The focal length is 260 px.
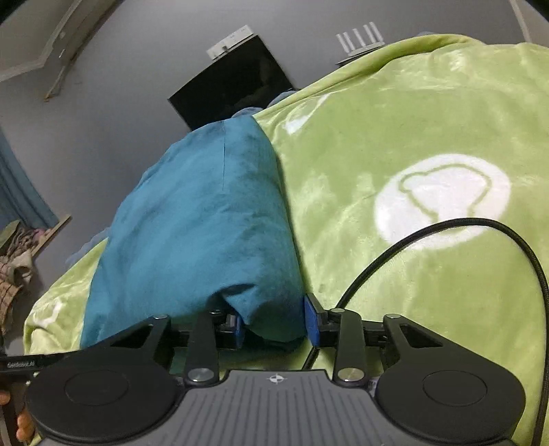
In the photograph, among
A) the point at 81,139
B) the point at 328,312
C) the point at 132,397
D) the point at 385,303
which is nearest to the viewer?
the point at 132,397

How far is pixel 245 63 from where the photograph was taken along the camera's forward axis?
53.85 inches

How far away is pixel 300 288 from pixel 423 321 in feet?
0.246

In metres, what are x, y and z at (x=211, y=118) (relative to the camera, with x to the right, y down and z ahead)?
(-0.480, -0.853, 1.615)

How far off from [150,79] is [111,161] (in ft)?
3.045

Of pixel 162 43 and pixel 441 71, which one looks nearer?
pixel 441 71

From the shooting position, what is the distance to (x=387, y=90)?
309 mm

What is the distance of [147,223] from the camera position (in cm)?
22.7

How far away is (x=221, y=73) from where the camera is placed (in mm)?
1414

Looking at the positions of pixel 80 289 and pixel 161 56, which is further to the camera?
pixel 161 56

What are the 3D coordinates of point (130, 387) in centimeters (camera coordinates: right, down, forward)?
(-3.4, 3.4, 4.4)

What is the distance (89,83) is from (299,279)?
107.25 inches

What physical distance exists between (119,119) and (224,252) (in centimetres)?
240.7

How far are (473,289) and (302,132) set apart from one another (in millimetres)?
302

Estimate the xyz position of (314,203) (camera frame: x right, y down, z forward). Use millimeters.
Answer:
(31, -32, 225)

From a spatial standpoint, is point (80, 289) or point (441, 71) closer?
point (441, 71)

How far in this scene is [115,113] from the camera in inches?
68.77

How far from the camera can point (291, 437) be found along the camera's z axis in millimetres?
37

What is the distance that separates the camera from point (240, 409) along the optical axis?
0.147ft

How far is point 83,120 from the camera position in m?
1.772

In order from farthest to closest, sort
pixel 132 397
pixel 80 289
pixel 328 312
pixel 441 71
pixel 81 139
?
1. pixel 81 139
2. pixel 80 289
3. pixel 441 71
4. pixel 328 312
5. pixel 132 397

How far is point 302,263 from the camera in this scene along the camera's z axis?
189mm

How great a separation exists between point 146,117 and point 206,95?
0.668 meters
